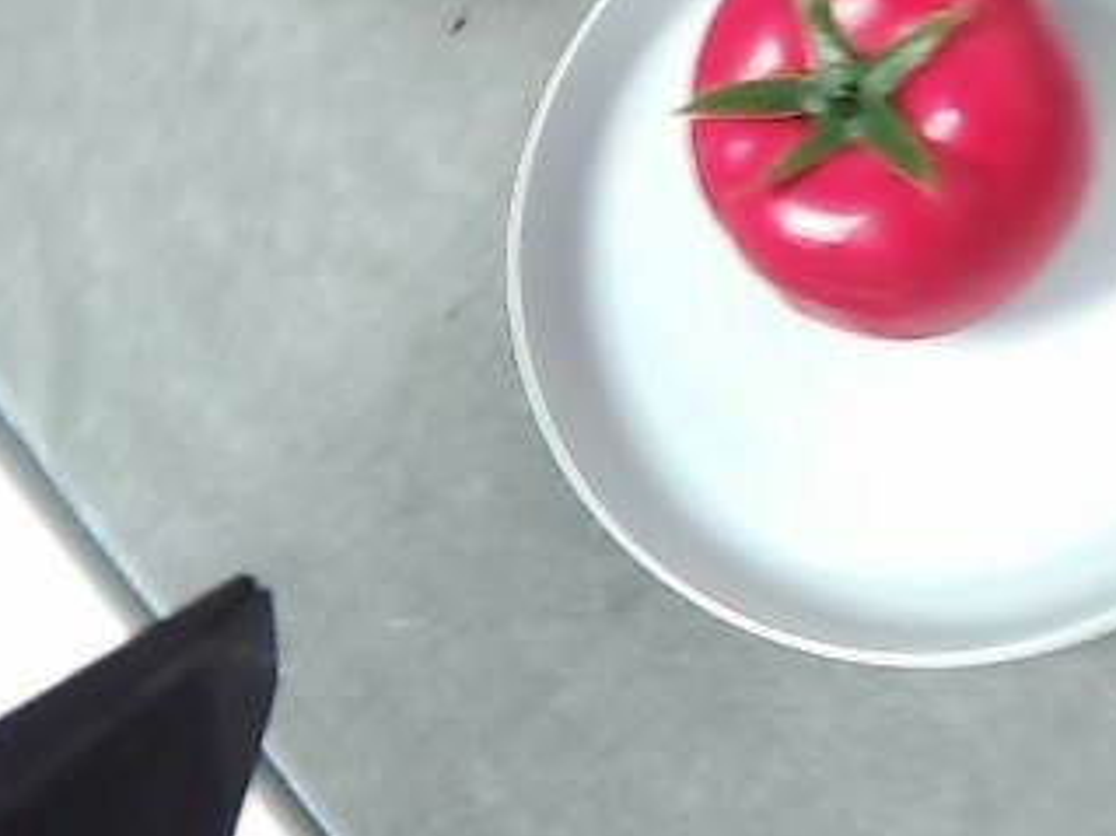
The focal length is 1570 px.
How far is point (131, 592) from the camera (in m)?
0.384
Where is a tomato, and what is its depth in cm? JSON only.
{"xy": [890, 110], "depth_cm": 27.7}
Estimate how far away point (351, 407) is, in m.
0.375
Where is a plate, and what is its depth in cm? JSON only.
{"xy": [998, 491], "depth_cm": 31.2}
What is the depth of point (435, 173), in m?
0.388
